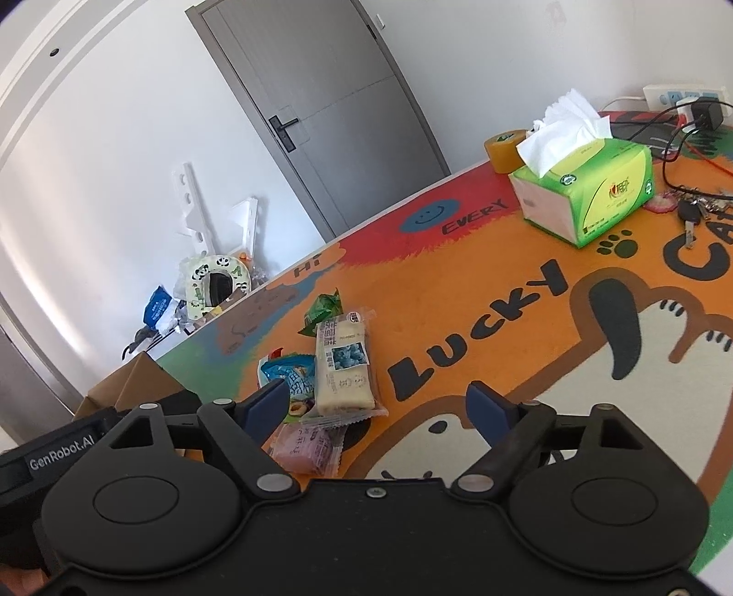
nearer the camera? point (x=281, y=111) or the tissue box seen at (x=591, y=188)
Answer in JSON. -> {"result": "tissue box seen at (x=591, y=188)"}
Point (x=438, y=467): less than 290 mm from camera? Answer in JSON. -> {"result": true}
Which is at less depth: point (x=375, y=429) or point (x=542, y=552)? Answer in JSON. -> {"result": "point (x=542, y=552)"}
Estimate how far from the lens point (x=115, y=261) is. Give it in mm. Answer in JSON. -> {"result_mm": 1720}
Point (x=341, y=192) further away than point (x=146, y=376)? Answer in JSON. -> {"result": true}
